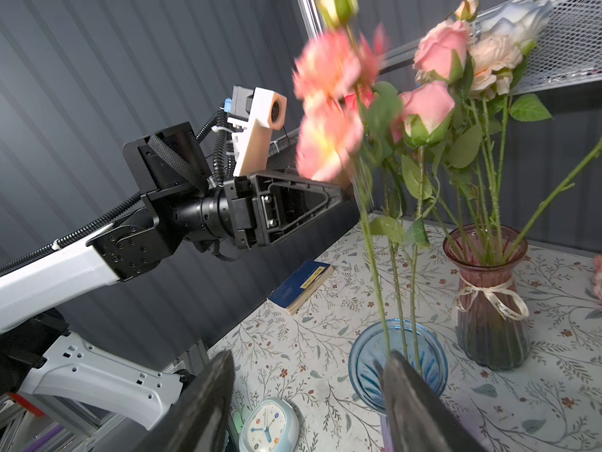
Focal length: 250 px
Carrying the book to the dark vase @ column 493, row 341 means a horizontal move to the right in the frame.
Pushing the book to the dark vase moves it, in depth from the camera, closer
